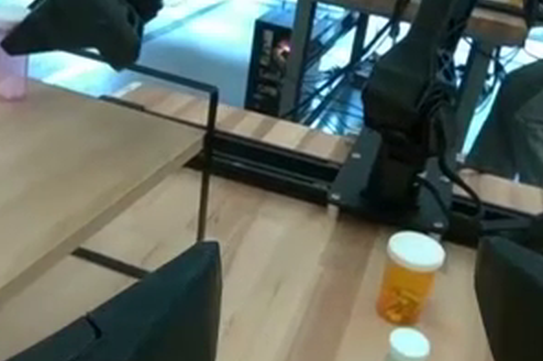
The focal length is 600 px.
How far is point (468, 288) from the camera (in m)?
0.553
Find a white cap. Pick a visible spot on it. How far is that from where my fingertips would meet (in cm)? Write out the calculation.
Where the fingertips would meet: at (349, 267), depth ≈ 11.0 cm
White cap: at (417, 250), depth ≈ 47.7 cm
Ahead = object depth - fingertip depth = 47.7 - 11.0 = 36.7 cm
Right of the fingertips ≈ 8.9 cm
Down from the fingertips ≈ 5.1 cm
Total distance = sqrt(ahead^2 + right^2 + down^2) = sqrt(36.7^2 + 8.9^2 + 5.1^2) = 38.1 cm
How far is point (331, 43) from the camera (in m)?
2.596
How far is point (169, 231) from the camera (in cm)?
55.5
